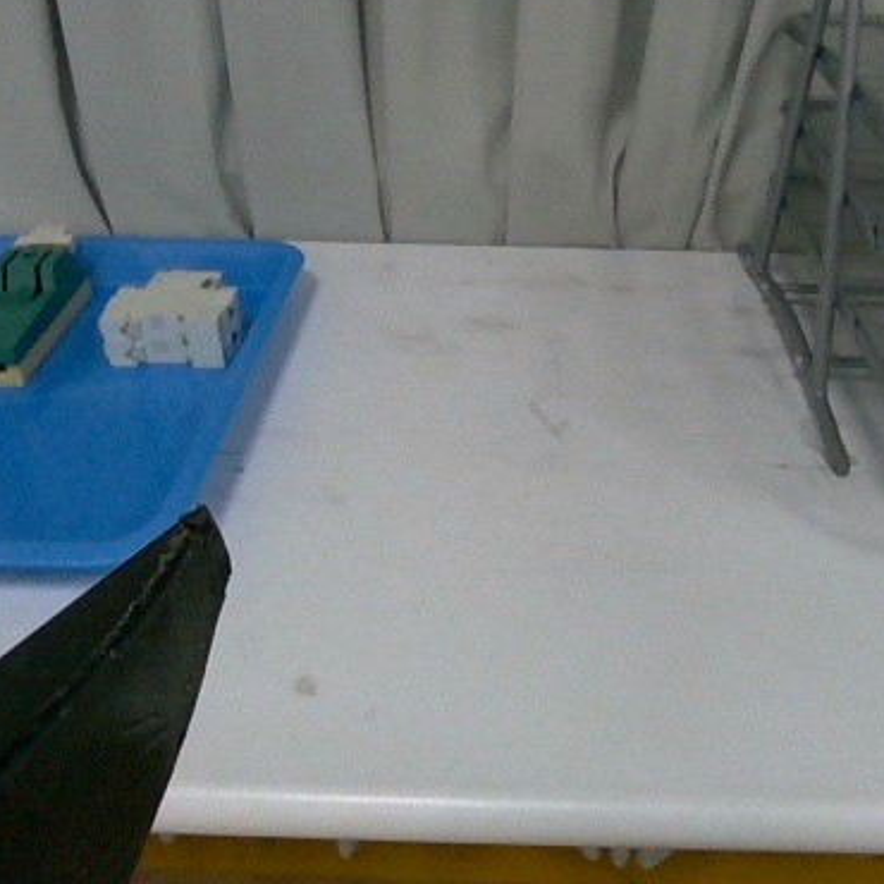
Q: Could you tell me whether the white block at pixel 170,323 would fit into a gap 60 mm wide?
A: Nope.
Q: Please estimate how far the green-and-cream switch at pixel 13,314 lies from the white block at pixel 170,323. A rough figure will do.
A: The green-and-cream switch at pixel 13,314 and the white block at pixel 170,323 are 113 mm apart.
Q: How far does the green-and-cream switch at pixel 13,314 lie from the point of view of this shot? A rough figure will do.
A: The distance between the lens and the green-and-cream switch at pixel 13,314 is 630 mm.
